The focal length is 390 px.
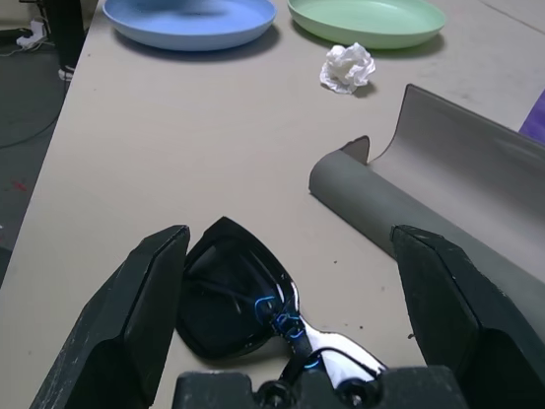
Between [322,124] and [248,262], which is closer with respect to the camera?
[248,262]

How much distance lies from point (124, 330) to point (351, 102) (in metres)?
0.311

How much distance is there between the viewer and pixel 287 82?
0.365 metres

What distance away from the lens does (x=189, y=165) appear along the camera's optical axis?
25.7 centimetres

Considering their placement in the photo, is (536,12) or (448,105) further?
(536,12)

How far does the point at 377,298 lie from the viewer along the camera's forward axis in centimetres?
19.4

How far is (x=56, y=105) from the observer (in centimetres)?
170.6

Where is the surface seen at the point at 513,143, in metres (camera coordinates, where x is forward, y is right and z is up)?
(0.221, 0.133, 0.034)

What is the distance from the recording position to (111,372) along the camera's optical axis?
76 millimetres

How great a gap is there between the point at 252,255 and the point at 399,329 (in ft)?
0.250

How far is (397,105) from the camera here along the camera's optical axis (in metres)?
0.350

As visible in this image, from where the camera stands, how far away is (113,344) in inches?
2.92

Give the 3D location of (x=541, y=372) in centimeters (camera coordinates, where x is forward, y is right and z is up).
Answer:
(6.9, 4.6, -2.9)

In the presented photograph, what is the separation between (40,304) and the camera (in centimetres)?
17.0

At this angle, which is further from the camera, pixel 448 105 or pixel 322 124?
pixel 322 124

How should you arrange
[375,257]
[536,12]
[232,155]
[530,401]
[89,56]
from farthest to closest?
[536,12], [89,56], [232,155], [375,257], [530,401]

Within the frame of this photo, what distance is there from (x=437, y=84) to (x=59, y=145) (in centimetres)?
34.7

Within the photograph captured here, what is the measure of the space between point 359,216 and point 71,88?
262 millimetres

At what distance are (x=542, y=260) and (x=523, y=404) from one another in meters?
0.185

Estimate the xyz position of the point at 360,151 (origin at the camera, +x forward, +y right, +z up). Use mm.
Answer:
(259, 57, 35)

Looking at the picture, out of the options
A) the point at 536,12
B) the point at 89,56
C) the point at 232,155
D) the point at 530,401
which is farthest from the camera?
the point at 536,12

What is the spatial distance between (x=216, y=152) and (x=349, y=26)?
0.310m

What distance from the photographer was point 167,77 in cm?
34.9
